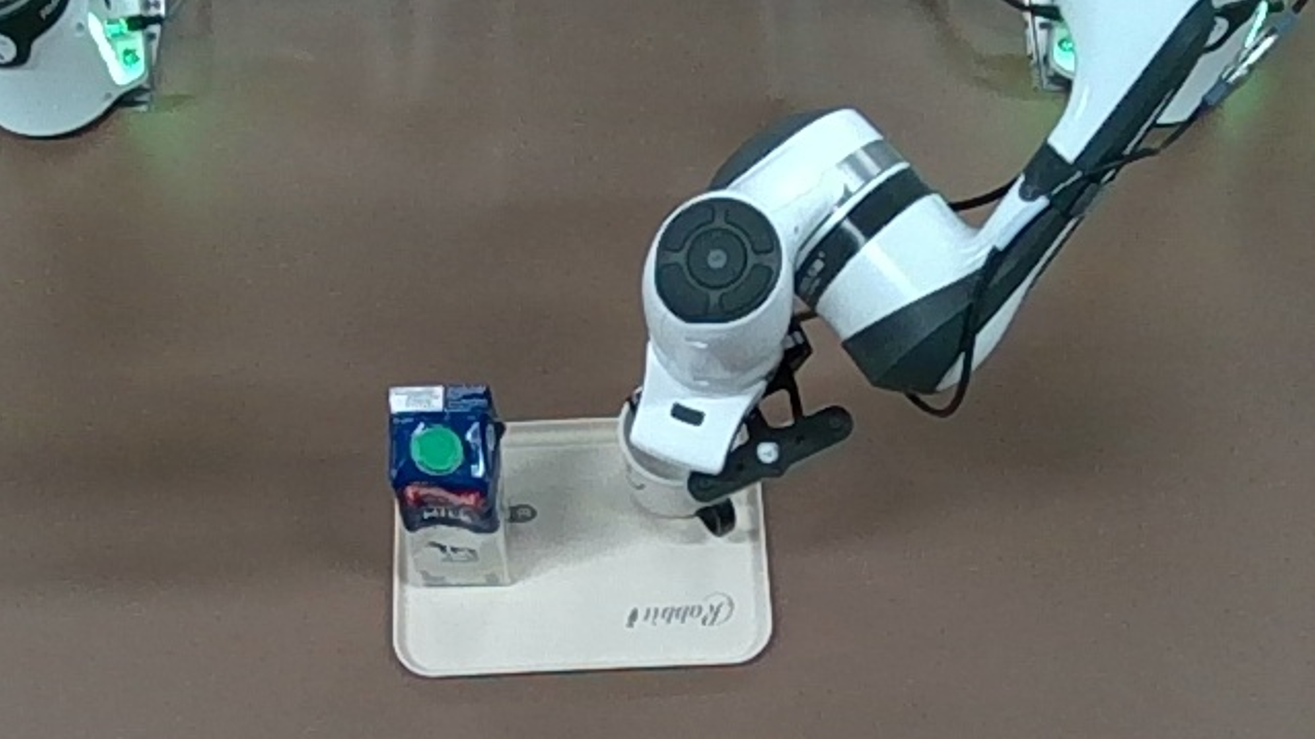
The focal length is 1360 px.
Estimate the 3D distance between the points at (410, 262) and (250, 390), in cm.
18.6
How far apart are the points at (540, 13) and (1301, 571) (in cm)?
85.3
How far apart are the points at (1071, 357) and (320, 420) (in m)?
0.66
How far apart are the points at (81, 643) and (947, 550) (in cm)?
71.7
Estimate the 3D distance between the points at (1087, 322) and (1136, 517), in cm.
18.8
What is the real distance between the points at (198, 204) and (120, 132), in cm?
11.4
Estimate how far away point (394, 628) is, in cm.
110.1
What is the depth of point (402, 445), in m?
0.93
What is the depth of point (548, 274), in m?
1.22
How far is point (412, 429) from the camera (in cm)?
92.9
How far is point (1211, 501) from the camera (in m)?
1.13
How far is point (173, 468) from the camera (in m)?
1.17
